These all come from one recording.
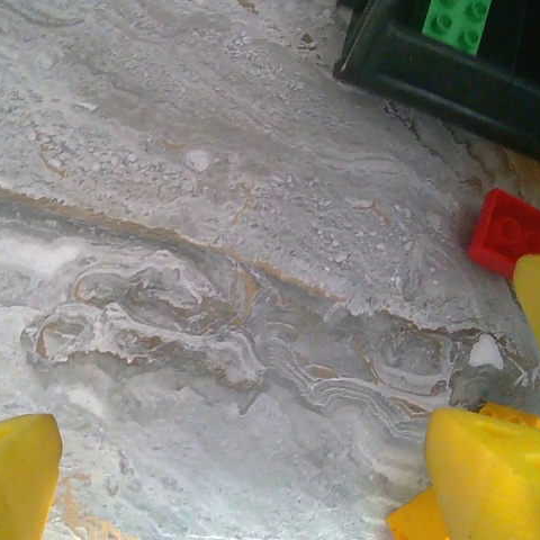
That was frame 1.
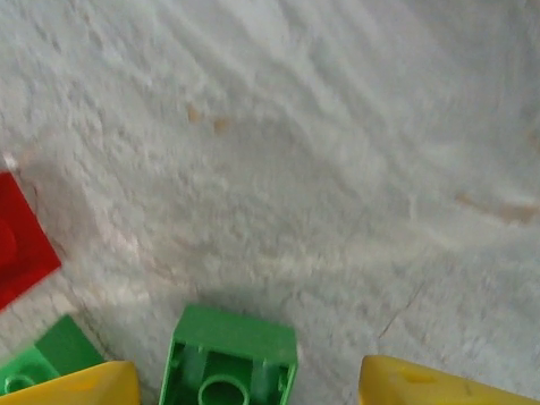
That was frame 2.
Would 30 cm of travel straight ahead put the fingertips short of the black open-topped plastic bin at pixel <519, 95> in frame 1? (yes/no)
no
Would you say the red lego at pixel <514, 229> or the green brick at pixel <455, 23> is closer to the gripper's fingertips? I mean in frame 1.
the red lego
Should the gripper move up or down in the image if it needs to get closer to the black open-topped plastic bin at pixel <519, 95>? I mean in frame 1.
up
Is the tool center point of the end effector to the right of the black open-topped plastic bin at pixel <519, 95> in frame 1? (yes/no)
no
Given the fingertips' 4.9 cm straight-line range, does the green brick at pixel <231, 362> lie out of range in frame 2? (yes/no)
no
